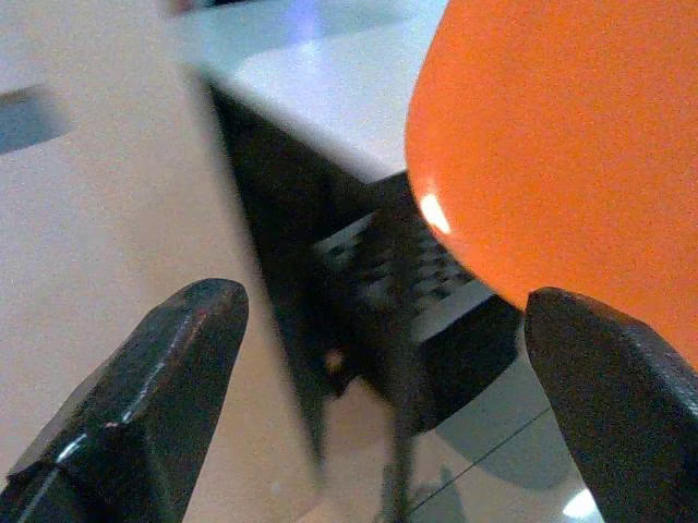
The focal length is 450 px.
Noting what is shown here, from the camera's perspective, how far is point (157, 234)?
14.22 inches

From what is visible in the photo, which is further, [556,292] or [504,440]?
[504,440]

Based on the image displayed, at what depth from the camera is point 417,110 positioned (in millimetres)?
213

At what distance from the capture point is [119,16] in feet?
0.872

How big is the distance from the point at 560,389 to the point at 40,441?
0.089 meters

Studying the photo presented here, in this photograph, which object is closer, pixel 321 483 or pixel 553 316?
pixel 553 316

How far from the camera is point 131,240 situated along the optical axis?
35.4cm

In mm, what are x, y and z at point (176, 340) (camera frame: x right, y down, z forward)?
(-28, 12, 71)

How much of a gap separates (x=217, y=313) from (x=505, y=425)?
0.908 metres

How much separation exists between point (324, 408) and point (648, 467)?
0.903 metres

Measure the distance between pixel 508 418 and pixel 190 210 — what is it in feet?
2.514

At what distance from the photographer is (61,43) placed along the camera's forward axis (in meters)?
0.259

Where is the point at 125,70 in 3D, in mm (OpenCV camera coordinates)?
(-147, -124, 283)

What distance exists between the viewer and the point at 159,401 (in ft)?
0.206

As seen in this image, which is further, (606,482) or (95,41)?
(95,41)

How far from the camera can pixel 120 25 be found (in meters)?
0.268

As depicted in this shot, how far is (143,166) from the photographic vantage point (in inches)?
12.74

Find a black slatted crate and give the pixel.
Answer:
(437, 316)
